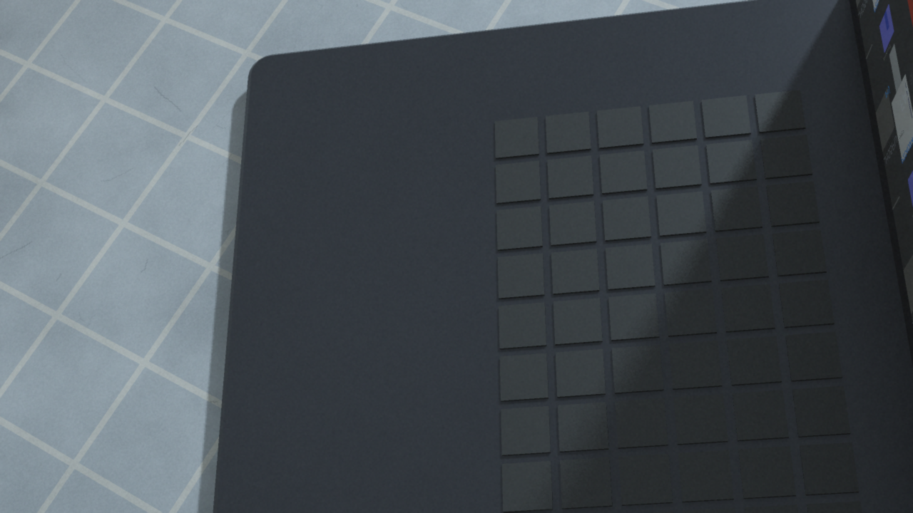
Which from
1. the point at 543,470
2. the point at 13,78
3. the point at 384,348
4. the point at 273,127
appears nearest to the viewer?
the point at 543,470

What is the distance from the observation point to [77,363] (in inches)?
19.60

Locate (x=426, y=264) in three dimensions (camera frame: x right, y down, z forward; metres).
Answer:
(-0.011, 0.003, 0.476)

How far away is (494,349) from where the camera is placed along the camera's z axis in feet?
1.498

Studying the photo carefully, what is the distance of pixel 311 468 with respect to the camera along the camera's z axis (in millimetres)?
449

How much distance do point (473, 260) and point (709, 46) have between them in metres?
0.121

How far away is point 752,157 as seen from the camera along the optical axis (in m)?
0.471

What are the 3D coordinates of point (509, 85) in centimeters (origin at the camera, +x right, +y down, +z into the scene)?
(2.0, -6.5, 50.5)

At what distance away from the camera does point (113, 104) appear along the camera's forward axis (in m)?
0.550

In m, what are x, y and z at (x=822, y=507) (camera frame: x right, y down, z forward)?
(0.113, 0.077, 0.412)

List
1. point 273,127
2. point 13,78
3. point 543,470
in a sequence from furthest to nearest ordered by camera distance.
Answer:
point 13,78 > point 273,127 > point 543,470

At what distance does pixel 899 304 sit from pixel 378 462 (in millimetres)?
179

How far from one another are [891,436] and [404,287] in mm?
171

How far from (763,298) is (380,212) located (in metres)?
0.141

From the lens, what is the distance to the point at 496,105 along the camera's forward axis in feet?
1.646

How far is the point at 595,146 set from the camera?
486mm

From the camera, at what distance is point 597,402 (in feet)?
1.444

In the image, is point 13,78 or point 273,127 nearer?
point 273,127

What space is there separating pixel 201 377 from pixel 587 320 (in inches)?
5.61

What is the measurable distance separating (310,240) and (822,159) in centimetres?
18.5

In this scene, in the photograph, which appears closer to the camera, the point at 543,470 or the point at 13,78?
the point at 543,470

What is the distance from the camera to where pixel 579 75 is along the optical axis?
19.72 inches
